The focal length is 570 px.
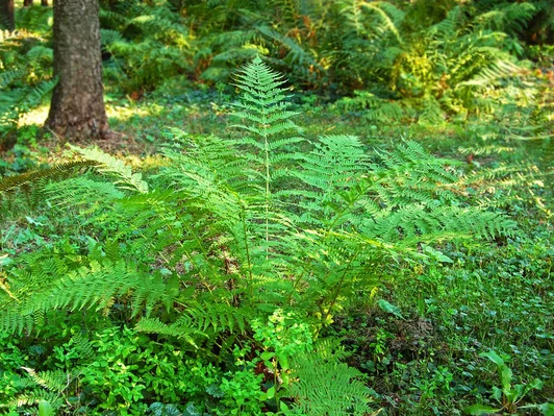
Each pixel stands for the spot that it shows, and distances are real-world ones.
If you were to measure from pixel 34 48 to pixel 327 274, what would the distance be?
7.41 m

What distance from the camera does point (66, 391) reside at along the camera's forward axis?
241 cm

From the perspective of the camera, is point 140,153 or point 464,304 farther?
point 140,153

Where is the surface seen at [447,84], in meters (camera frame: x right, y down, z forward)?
(2.11, -1.53, 7.02)

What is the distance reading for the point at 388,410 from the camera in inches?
96.5

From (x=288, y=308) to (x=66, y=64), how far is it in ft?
13.5

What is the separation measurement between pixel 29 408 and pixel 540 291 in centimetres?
277

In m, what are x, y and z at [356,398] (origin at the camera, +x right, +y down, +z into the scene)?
(0.32, 0.76, 2.25)

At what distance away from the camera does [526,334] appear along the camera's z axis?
2889 millimetres

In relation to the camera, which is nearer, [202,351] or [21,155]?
[202,351]

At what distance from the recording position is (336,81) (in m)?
7.93

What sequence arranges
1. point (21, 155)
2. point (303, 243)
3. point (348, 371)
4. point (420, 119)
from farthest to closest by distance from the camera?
point (420, 119) > point (21, 155) > point (303, 243) > point (348, 371)

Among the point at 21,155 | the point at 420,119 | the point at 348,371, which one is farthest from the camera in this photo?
the point at 420,119

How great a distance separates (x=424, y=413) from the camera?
2.42m

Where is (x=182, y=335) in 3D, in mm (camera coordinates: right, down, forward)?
(-381, 514, 2284)

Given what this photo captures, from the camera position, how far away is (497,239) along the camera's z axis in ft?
13.2

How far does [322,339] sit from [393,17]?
6549 millimetres

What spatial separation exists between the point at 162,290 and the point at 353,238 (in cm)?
85

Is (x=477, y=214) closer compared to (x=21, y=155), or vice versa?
(x=477, y=214)

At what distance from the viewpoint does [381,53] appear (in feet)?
24.0

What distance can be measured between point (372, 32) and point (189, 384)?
664 centimetres

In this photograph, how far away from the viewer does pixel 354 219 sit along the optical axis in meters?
2.76

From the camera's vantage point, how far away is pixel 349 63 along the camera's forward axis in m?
7.57
